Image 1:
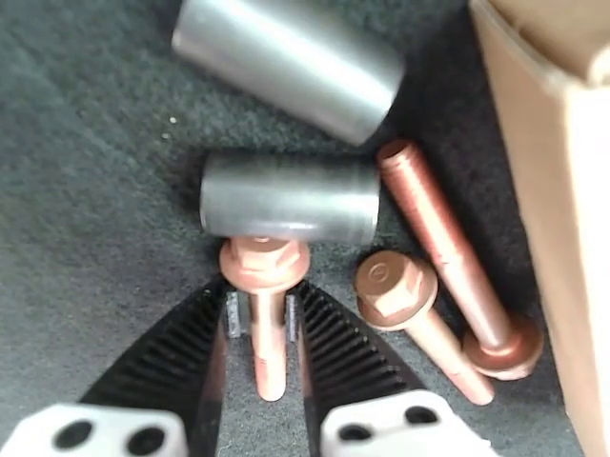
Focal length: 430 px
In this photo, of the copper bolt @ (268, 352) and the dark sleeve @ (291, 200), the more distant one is the copper bolt.
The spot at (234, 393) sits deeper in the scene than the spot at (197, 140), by 7.7cm.
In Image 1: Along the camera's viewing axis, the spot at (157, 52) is 8.6cm out.
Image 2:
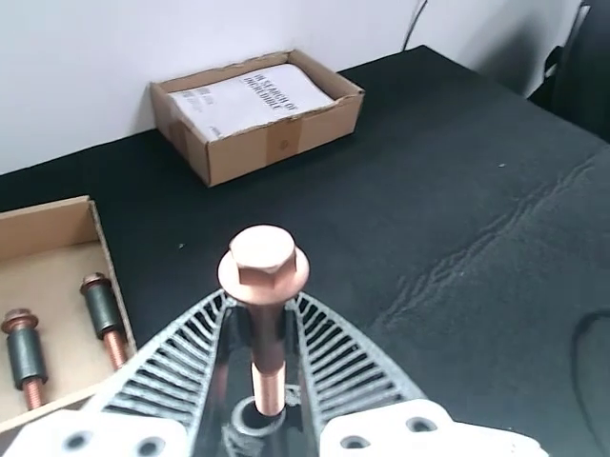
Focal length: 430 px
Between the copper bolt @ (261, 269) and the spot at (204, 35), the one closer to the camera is the copper bolt @ (261, 269).
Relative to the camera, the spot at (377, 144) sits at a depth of 46.4cm.
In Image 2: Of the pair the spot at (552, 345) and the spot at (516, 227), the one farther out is the spot at (516, 227).
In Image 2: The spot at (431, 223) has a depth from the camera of 39.5cm.
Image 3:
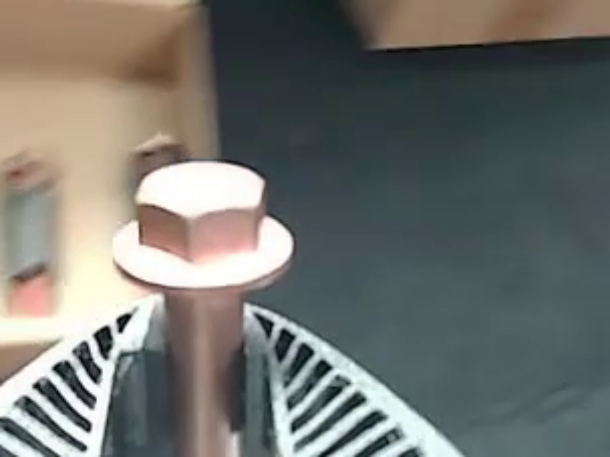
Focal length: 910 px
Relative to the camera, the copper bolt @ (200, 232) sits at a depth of 10.5cm.
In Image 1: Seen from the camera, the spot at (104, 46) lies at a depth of 8.6cm.
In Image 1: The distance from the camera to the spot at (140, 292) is 12.4cm.
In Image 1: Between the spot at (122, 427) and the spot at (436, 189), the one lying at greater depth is the spot at (436, 189).
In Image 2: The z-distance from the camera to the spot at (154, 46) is 40.5cm.
